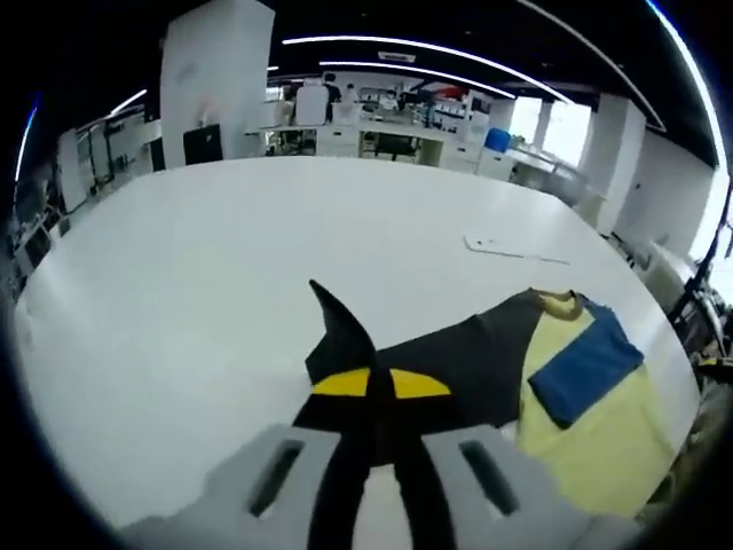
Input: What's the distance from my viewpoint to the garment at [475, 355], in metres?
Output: around 0.252 m
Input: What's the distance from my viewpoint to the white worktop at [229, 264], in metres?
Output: around 0.336 m
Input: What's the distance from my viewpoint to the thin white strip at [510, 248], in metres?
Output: around 0.460 m
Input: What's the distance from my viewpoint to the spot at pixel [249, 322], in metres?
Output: around 0.259 m
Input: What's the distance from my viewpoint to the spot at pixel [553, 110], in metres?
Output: around 3.855 m
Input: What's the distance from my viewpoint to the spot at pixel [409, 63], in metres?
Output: around 4.391 m
